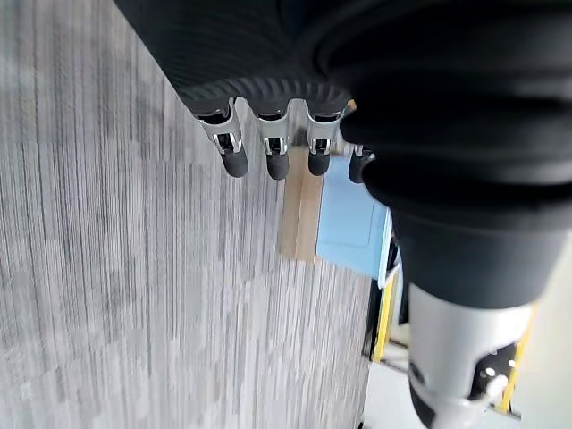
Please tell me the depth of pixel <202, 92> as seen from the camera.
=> 9.0cm
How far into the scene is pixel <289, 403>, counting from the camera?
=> 136.6cm
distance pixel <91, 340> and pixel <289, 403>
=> 109.1cm
